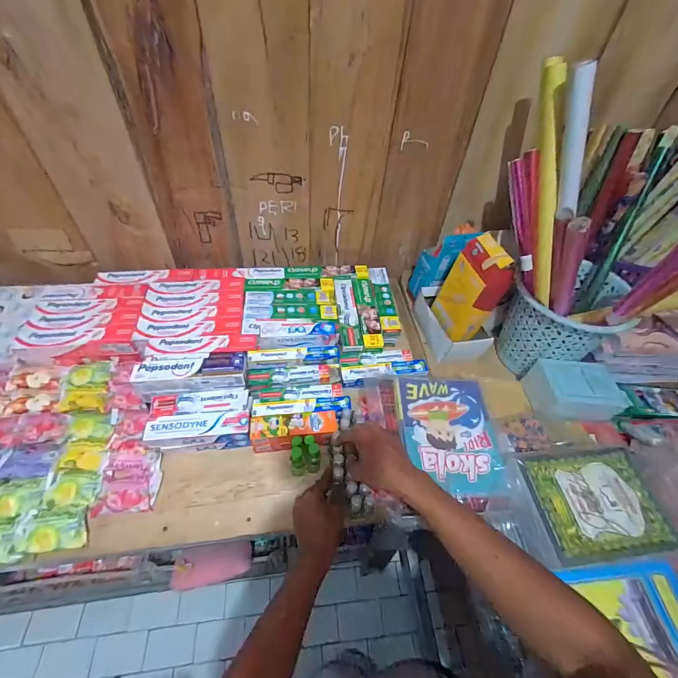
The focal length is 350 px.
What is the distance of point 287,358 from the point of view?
0.72 meters

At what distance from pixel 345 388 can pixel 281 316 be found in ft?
0.75

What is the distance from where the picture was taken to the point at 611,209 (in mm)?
686

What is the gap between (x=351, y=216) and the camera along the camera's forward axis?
88.9cm

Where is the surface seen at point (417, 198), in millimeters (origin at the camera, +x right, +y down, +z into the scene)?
(198, -353, 871)

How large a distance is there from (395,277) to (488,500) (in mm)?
652

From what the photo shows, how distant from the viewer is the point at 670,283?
53.6 centimetres

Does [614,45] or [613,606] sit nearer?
[613,606]

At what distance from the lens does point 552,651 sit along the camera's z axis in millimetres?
339

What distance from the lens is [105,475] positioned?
599 millimetres

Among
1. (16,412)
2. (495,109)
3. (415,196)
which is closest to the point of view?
(16,412)

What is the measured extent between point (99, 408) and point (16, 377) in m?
0.20

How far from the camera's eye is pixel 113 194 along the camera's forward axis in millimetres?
772

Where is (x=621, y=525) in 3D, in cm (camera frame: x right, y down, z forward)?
(41.1, 27.1, 50.2)

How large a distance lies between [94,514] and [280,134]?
780 mm

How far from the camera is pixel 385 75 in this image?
0.68 meters

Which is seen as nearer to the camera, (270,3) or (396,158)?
(270,3)

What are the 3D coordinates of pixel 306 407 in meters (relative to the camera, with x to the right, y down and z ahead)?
(-0.064, 0.132, 0.672)

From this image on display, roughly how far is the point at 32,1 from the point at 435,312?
902mm

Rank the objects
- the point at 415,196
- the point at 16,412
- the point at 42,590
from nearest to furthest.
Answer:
the point at 16,412
the point at 415,196
the point at 42,590

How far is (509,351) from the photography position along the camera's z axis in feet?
2.70

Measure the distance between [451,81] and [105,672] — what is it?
1789mm

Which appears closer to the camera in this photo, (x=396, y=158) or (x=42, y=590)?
(x=396, y=158)
